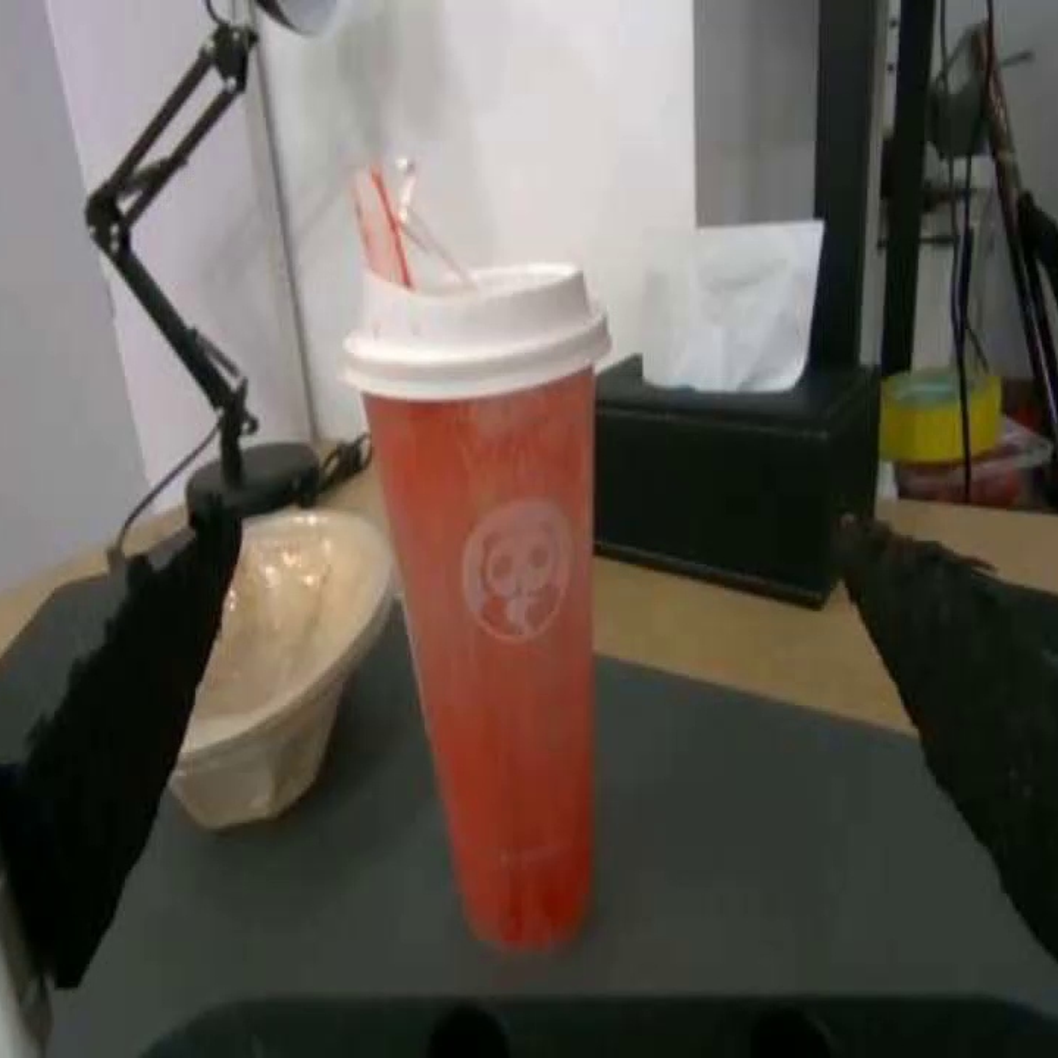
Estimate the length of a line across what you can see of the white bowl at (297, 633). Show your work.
Real span ≈ 17.5 cm
Opposite edges: (242, 822), (333, 512)
Span in the image = √((333 − 242)² + (822 − 512)²) = 323 px
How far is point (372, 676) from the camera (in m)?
0.458
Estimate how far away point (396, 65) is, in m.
0.753
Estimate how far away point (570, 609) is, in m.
0.242
